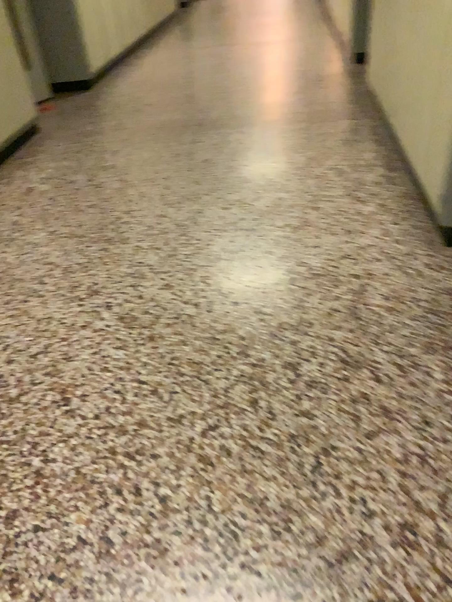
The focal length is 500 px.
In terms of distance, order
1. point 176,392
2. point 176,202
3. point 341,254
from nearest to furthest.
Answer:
1. point 176,392
2. point 341,254
3. point 176,202

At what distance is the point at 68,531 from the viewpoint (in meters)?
1.29

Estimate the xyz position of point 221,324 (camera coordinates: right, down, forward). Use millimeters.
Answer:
(-14, 115, 1913)

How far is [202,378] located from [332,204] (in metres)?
1.37

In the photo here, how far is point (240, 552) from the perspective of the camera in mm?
1202

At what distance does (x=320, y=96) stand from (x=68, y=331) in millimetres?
3311

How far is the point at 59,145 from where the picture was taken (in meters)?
3.84

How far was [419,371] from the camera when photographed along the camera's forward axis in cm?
161

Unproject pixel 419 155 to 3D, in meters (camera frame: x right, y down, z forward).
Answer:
(0.92, -0.66, 2.39)

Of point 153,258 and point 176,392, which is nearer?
point 176,392

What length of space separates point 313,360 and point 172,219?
1.28 metres

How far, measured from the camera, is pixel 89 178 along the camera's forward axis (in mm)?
3238

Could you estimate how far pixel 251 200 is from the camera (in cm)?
277

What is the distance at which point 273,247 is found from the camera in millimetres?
2346

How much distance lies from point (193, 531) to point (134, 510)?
17 centimetres

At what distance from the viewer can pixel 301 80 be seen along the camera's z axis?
4.81 meters

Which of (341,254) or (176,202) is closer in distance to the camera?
(341,254)

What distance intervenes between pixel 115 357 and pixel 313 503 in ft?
2.88

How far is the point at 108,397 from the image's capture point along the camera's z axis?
65.4 inches

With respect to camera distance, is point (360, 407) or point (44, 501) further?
point (360, 407)

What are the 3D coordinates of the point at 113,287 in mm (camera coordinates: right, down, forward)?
(-488, -33, 2184)

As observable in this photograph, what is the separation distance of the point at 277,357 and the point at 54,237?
4.88ft

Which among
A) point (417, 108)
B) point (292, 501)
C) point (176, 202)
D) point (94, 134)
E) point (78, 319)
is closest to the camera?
point (292, 501)
